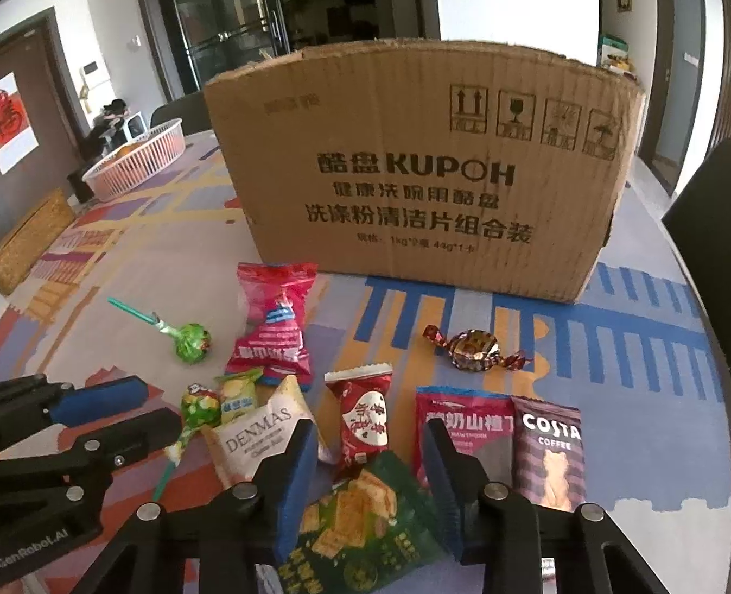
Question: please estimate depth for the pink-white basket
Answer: 48.0 cm.

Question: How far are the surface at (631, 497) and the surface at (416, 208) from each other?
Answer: 19.2 cm.

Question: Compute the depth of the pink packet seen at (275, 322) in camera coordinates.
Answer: 17.4 cm.

